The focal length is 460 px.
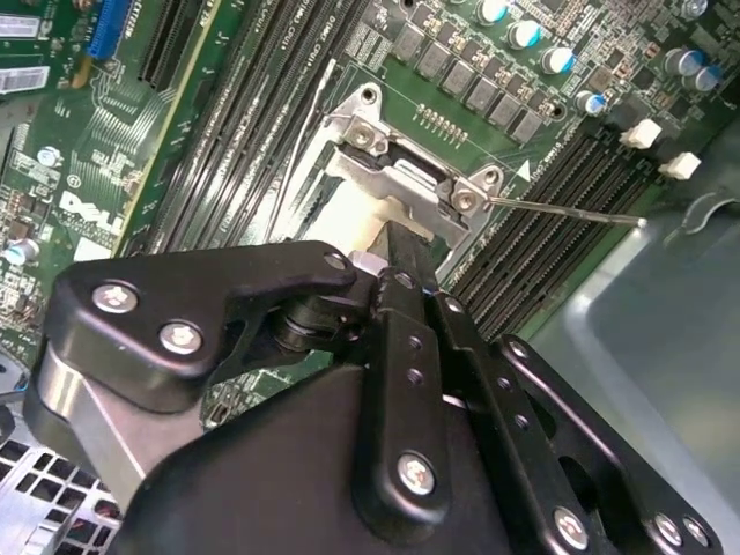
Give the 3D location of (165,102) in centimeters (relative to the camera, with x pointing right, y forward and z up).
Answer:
(-7.5, 16.8, 6.4)

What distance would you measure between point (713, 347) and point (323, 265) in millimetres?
124

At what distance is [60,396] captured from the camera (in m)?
0.070

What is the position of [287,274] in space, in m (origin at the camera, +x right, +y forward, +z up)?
(-0.017, 0.099, 0.000)

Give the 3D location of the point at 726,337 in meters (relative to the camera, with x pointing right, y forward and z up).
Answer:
(0.110, 0.138, -0.019)

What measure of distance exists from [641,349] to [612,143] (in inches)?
3.00

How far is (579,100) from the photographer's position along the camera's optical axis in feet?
0.544

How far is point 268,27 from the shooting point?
6.11 inches

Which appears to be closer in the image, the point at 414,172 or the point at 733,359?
the point at 733,359

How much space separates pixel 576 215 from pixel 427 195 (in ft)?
0.204

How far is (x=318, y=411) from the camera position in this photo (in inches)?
2.91

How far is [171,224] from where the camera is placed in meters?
0.185

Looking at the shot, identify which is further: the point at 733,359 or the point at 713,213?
the point at 713,213

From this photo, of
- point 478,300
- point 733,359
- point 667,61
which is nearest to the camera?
point 733,359

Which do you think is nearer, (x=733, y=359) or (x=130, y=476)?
(x=130, y=476)

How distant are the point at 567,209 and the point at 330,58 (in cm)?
10.9

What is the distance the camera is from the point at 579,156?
174 mm

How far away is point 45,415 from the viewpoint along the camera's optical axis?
7.5cm

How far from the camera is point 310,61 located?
16.0 centimetres

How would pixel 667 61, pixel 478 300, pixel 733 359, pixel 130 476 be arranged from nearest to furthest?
pixel 130 476 → pixel 733 359 → pixel 667 61 → pixel 478 300

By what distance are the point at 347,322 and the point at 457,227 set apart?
87mm

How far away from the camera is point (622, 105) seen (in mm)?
153
